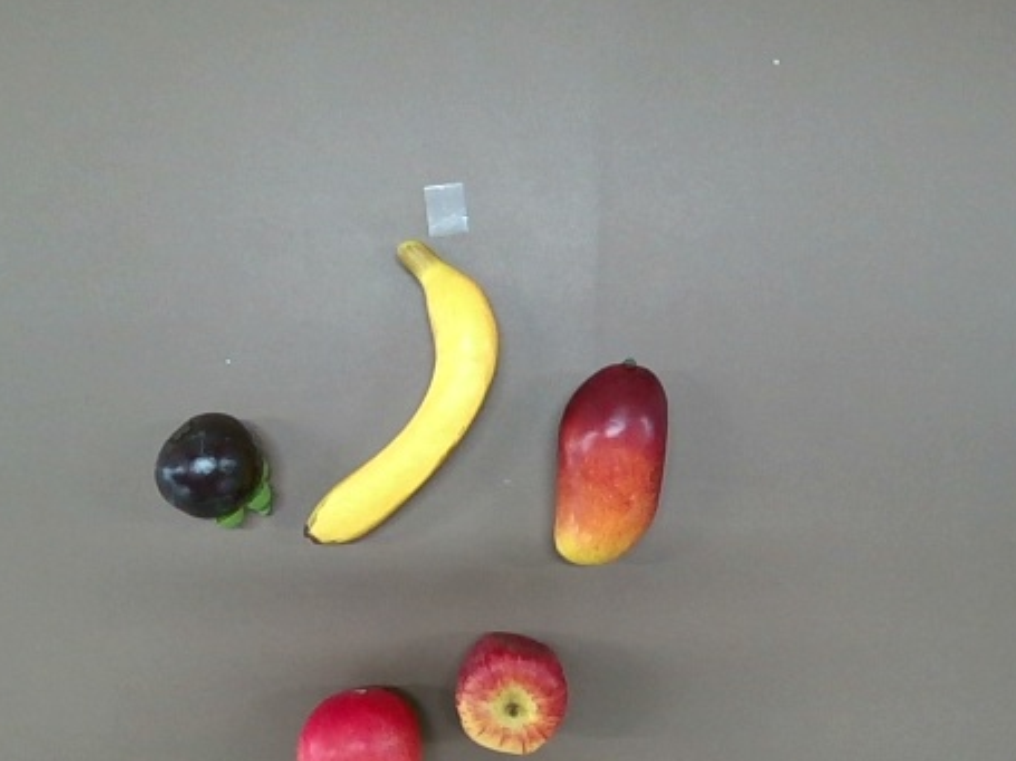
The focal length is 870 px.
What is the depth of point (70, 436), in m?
0.54
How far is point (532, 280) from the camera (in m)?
0.53
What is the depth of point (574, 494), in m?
0.50
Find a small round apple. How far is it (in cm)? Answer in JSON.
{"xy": [512, 692], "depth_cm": 50.1}
